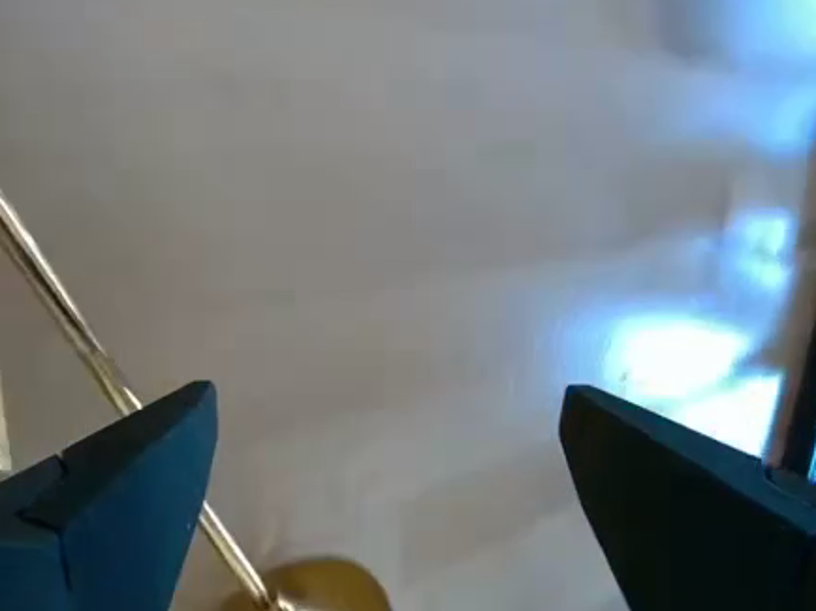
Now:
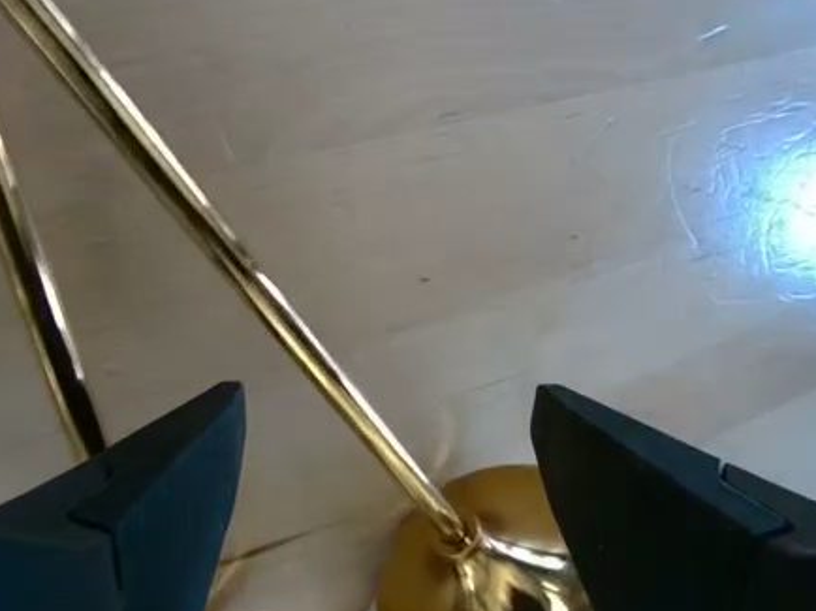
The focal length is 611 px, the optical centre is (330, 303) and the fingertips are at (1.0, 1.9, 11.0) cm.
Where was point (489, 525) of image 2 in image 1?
[289, 594]
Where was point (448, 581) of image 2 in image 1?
out of view
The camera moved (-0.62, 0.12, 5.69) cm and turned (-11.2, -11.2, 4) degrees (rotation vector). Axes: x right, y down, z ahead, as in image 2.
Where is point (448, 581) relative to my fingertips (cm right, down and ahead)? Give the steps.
Match in image 1: out of view, so can't triangulate
Estimated depth ≈ 14.8 cm
Right of the camera = (x - centre x) × depth / focal length = (448 - 330) × 14.8 / 611 = 2.9 cm
Down from the camera = (y - centre y) × depth / focal length = (581 - 303) × 14.8 / 611 = 6.7 cm
Offset = (right, down, depth) - fingertips = (2.9, 6.7, 14.8) - (1.0, 1.9, 11.0) = (1.9, 4.8, 3.8) cm
Between the fingers? no
